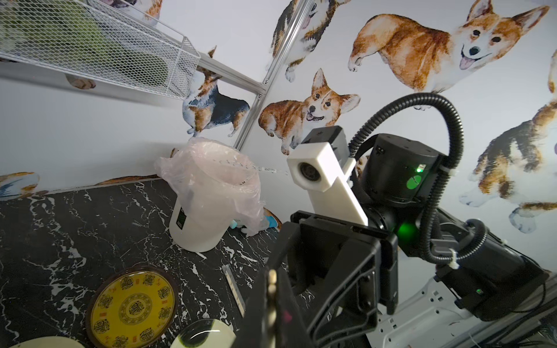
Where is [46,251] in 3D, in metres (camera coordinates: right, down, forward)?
(-0.440, 0.150, 0.379)

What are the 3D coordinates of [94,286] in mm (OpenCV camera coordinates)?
(-343, 211, 375)

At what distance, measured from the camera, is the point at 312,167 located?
0.141 meters

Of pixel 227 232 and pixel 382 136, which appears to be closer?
pixel 382 136

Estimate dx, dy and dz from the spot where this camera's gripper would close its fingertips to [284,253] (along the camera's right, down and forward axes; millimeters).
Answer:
(10, 15, 67)

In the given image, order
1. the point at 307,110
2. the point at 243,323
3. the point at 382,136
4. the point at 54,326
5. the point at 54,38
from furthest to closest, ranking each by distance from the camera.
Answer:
the point at 307,110
the point at 54,326
the point at 54,38
the point at 382,136
the point at 243,323

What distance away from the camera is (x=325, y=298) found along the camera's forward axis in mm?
118

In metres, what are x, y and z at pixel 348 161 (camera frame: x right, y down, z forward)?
(0.059, -0.006, 0.151)

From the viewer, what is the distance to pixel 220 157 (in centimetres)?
56.8

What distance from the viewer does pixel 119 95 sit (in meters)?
0.506

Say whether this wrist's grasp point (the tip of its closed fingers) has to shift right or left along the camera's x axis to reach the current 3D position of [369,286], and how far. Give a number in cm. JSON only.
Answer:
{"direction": "right", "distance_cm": 6.7}

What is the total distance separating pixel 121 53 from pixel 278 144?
61.3 centimetres

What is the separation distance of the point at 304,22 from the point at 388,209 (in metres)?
0.820

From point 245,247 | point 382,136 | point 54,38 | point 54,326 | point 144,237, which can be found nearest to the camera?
point 382,136

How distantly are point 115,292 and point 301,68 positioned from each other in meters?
0.854

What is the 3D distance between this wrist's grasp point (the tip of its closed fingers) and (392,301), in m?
0.115

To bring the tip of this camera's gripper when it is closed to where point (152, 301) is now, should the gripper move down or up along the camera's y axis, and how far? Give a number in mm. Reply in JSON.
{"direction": "down", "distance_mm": 202}

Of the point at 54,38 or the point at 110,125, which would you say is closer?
the point at 54,38

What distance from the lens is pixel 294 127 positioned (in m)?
0.832

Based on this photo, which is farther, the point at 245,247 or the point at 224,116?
the point at 224,116

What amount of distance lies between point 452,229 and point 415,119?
506 mm

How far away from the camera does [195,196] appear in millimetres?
420

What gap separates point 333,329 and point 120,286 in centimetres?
45.1

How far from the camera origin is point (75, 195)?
498 mm

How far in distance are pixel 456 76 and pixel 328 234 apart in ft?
2.275

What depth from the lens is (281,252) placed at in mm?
161

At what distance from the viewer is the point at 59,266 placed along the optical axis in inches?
14.67
